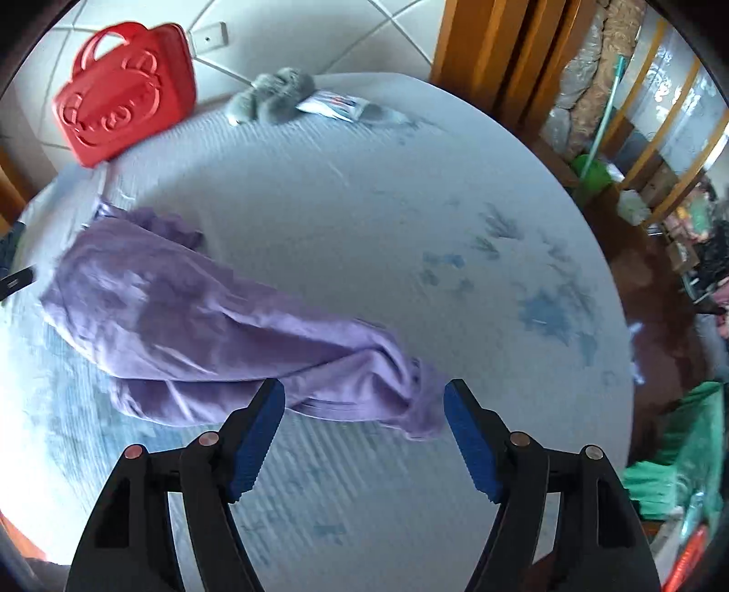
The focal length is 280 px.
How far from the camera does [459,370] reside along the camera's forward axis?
0.231 m

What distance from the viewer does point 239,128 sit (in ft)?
1.190

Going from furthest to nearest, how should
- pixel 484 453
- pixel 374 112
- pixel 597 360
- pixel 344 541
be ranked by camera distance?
pixel 374 112, pixel 597 360, pixel 344 541, pixel 484 453

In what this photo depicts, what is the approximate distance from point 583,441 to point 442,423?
0.172 meters

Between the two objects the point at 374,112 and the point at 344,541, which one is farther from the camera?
the point at 374,112

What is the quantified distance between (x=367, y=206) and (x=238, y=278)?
161mm

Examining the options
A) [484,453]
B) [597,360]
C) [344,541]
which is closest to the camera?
[484,453]

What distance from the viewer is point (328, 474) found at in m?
0.194

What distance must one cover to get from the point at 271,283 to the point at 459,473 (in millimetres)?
238

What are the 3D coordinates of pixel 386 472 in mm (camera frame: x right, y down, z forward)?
(19, 127, 196)

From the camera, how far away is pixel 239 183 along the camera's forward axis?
30.7 centimetres

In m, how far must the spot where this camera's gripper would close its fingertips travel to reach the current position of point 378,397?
0.063

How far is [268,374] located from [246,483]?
12.6cm

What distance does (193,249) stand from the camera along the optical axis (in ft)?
0.869

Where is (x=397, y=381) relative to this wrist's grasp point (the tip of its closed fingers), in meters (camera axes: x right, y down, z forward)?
(0.023, 0.011, 0.055)

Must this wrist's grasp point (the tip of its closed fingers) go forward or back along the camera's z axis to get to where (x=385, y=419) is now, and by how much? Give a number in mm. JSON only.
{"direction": "forward", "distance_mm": 63}

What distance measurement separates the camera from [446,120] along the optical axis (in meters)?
0.396

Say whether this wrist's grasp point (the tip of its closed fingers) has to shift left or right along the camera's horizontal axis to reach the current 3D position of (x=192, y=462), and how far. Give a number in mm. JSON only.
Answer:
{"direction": "left", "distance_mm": 48}

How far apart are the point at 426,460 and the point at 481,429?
0.492ft

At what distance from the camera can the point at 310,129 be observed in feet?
1.181

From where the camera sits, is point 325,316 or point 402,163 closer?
point 325,316

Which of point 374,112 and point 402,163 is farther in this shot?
point 374,112

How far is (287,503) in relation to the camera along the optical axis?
182 mm

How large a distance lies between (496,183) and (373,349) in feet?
1.014

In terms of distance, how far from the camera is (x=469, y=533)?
0.570ft

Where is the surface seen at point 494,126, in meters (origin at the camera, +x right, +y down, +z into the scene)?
(0.254, -0.354, 0.411)

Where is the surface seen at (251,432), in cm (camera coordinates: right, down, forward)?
(-3.5, 3.8, 7.9)
